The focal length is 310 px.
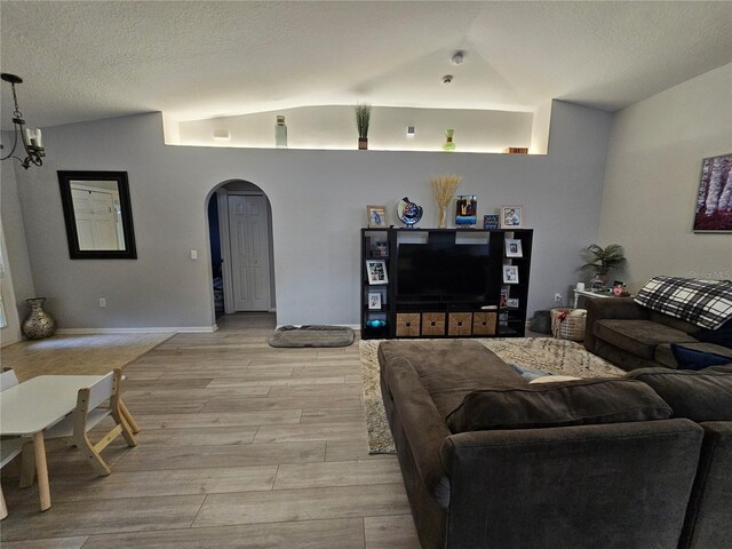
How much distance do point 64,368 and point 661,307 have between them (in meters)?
5.99

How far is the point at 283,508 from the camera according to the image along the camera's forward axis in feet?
5.15

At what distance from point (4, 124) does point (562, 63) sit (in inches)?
242

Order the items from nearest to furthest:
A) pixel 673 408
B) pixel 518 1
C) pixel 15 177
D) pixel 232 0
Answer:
pixel 673 408
pixel 232 0
pixel 518 1
pixel 15 177

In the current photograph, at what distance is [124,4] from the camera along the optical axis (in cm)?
200

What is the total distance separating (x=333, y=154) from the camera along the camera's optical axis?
4.02m

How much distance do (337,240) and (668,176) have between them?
12.8ft

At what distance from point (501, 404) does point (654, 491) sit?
1.99ft

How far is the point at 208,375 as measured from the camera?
9.72 feet

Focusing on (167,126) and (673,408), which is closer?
(673,408)

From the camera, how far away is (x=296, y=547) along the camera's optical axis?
1.38m

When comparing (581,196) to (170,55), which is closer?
(170,55)

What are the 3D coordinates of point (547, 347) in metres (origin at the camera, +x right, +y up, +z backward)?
(2.15, -0.86, -3.63)

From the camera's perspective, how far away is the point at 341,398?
2.55m

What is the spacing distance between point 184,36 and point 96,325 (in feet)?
12.4

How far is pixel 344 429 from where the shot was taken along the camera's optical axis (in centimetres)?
217

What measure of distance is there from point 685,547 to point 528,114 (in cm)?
471

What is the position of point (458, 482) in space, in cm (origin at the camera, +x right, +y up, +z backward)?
(28, -64, -94)

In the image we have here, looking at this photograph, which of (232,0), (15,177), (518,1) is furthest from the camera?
(15,177)

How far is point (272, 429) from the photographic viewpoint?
2178mm

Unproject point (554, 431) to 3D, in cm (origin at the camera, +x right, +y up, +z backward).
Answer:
(59, -49, -95)

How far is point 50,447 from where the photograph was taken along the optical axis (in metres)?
2.00
